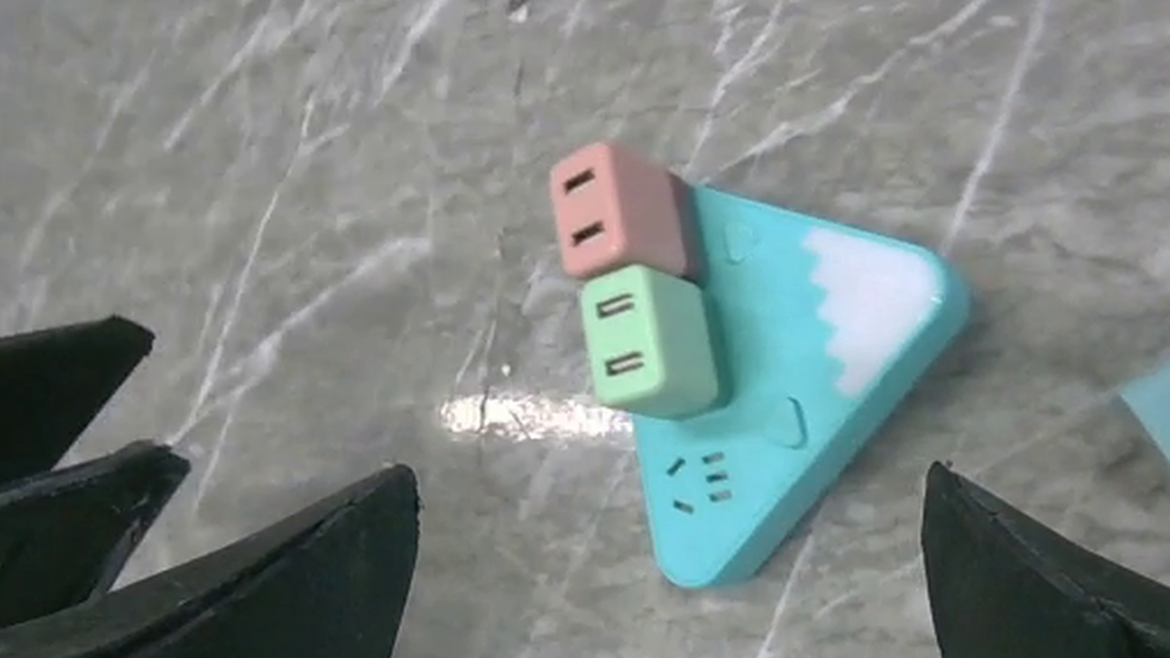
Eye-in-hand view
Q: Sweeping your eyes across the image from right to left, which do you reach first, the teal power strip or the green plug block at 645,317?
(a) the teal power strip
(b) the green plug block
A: a
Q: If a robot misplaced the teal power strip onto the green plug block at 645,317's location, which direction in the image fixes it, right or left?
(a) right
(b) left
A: a
